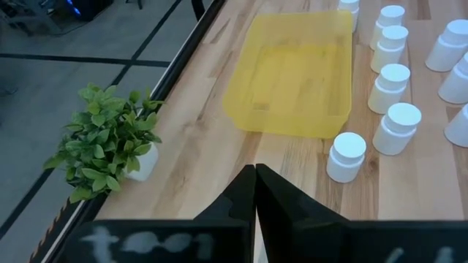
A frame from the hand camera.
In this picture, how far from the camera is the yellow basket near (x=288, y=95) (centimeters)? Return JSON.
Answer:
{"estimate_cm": 43.5}
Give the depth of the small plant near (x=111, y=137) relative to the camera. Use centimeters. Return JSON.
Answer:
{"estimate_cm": 31.9}
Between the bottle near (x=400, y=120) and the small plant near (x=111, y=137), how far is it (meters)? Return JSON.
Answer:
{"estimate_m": 0.369}
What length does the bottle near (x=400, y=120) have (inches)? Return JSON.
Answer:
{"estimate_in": 2.9}
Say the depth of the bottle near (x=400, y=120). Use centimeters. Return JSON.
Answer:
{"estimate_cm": 28.3}
